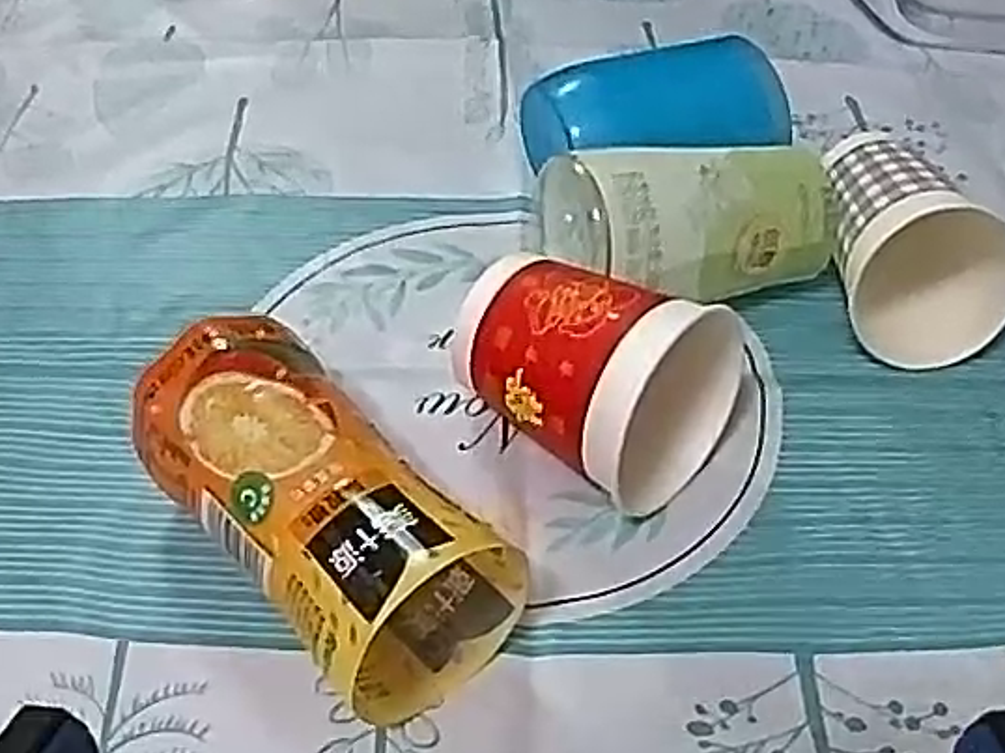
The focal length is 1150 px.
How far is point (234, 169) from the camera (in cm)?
50.4
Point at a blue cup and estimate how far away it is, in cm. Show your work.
Position in the image: (654, 101)
Opposite edges: (518, 117), (784, 87)
Apparent size = √((784 − 518)² + (117 − 87)²) = 268 px
True size ≈ 11.3 cm
Depth = focal length × true size / apparent size = 1150 × 11.3 / 268 = 48.5 cm
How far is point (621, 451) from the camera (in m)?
0.336
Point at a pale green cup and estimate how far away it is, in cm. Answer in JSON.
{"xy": [688, 217], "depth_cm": 40.1}
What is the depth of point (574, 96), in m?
0.456
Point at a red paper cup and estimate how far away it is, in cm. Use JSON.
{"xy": [604, 372], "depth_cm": 33.8}
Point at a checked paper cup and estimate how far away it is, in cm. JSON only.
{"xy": [921, 251], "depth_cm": 40.7}
